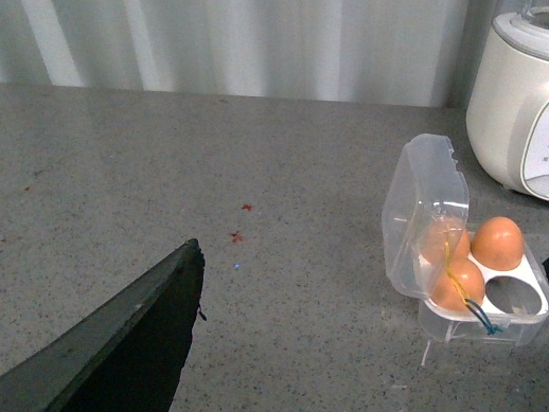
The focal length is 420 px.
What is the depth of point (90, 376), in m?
0.06
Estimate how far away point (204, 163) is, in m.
0.52
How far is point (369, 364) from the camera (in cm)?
30.6
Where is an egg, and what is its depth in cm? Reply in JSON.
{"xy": [497, 247], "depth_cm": 34.3}
